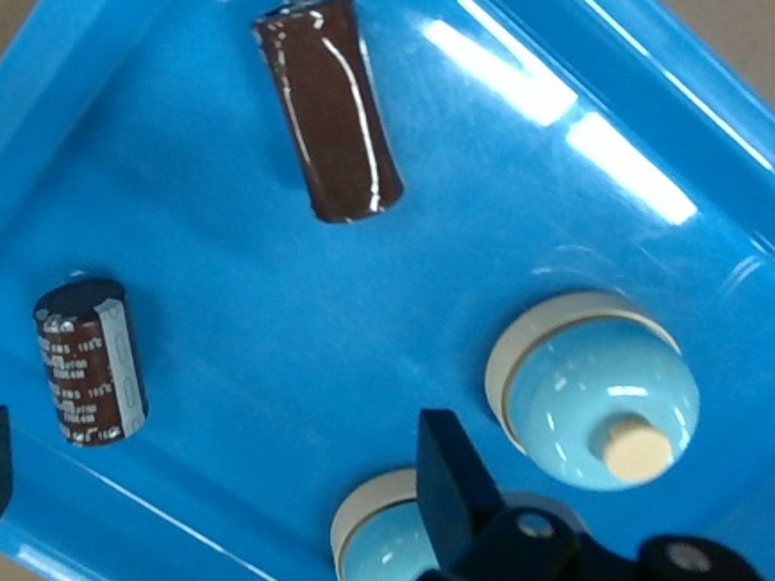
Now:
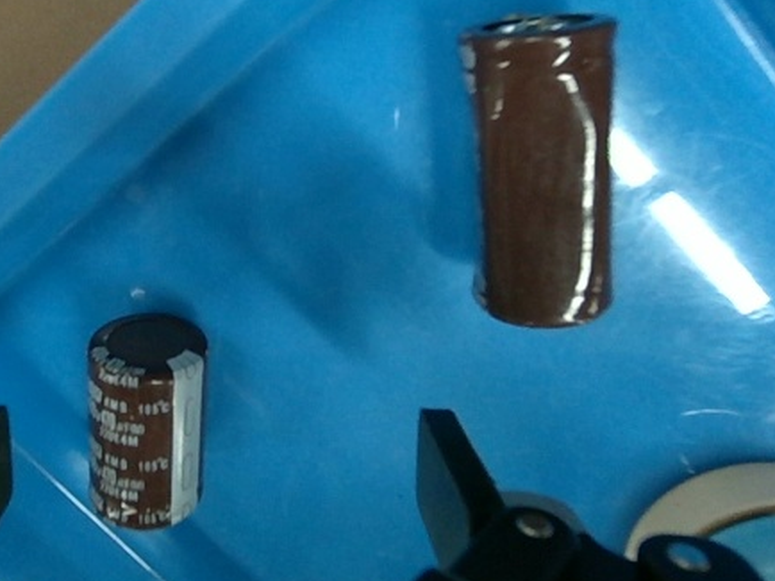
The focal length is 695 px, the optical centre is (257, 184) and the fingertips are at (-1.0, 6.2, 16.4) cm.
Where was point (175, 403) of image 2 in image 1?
[107, 338]
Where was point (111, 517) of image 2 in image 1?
[78, 440]
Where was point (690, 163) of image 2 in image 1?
[448, 82]
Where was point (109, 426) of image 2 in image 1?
[60, 367]
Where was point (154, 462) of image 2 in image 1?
[100, 387]
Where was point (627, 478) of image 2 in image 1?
[470, 330]
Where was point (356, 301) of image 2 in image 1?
[234, 235]
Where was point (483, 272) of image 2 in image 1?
[308, 190]
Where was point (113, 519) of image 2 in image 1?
[80, 442]
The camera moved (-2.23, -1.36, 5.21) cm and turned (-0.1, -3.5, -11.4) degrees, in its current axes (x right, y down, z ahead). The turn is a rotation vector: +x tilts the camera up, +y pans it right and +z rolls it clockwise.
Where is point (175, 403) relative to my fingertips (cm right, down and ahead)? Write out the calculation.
Same point in image 1: (107, 338)
Lens distortion: small
Corrected for the turn = (107, 338) rotated by (0.1, 3.5, 11.4) degrees = (124, 307)
Shift in y = 307 − 403 = -96 px
Pixels from centre = 307 − 184 = 123 px
Depth = (focal length × move down − pixels from centre × move ahead) ÷ shift = (695 × (-1.36) − 123 × 5.21) ÷ (-96) = (-945.2 − 640.83) ÷ (-96) = -1586.03 ÷ (-96) = 16.5 cm
Right of the camera = (x − centre x) × depth ÷ focal length = (175 − 257) × 16.5 ÷ 695 = -1.9 cm
Down from the camera = (y − centre y) × depth ÷ focal length = (403 − 184) × 16.5 ÷ 695 = 5.2 cm
From the fingertips = (right, down, depth) − fingertips = (-1.9, 5.2, 16.5) − (-1.0, 6.2, 16.4) = (-0.9, -1.0, 0.1) cm
Between the fingers? yes
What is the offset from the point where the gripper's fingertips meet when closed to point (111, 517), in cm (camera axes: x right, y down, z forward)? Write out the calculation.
Same point in image 1: (78, 440)
Lens distortion: small
Corrected for the turn = (78, 440) rotated by (0.1, 3.5, 11.4) degrees = (77, 399)
Shift in y = 399 − 517 = -118 px
Pixels from centre = 399 − 184 = 215 px
Depth = (focal length × move down − pixels from centre × move ahead) ÷ shift = (695 × (-1.36) − 215 × 5.21) ÷ (-118) = (-945.2 − 1120.15) ÷ (-118) = -2065.35 ÷ (-118) = 17.5 cm
Right of the camera = (x − centre x) × depth ÷ focal length = (111 − 257) × 17.5 ÷ 695 = -3.7 cm
Down from the camera = (y − centre y) × depth ÷ focal length = (517 − 184) × 17.5 ÷ 695 = 8.4 cm
From the fingertips = (right, down, depth) − fingertips = (-3.7, 8.4, 17.5) − (-1.0, 6.2, 16.4) = (-2.7, 2.2, 1.1) cm
Between the fingers? no
